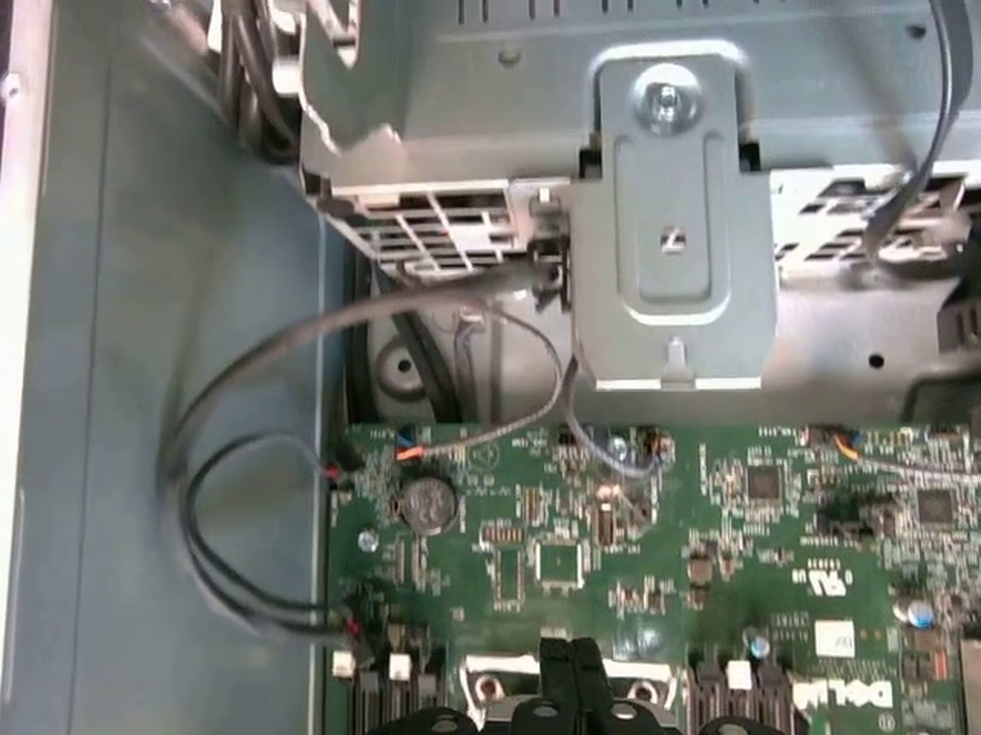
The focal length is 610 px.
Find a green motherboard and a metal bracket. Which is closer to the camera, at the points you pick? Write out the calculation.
Green motherboard: pixel (794, 565), depth ≈ 21.5 cm
Metal bracket: pixel (672, 238), depth ≈ 14.9 cm
Comparison: 14.9 < 21.5
Closer to the camera: metal bracket
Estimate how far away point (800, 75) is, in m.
0.149
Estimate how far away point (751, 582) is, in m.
0.216
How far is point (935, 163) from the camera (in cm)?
14.9
